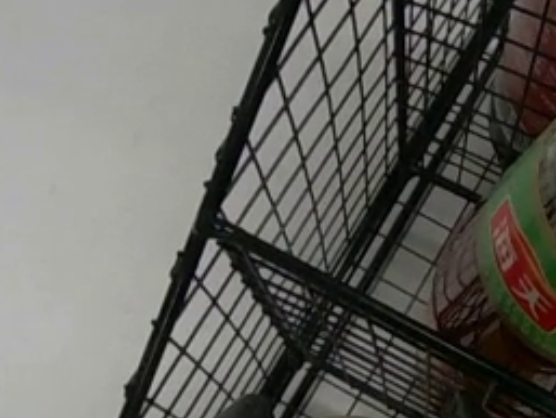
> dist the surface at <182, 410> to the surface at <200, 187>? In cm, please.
I'd say 8.7 cm.
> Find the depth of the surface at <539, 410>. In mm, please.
Close to 146 mm.
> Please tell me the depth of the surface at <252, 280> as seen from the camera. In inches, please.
I'd say 7.8 in.
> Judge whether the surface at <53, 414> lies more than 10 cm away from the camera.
Yes
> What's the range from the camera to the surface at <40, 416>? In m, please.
Somewhere near 0.317 m.
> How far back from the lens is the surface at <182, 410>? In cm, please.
About 31.0 cm from the camera.
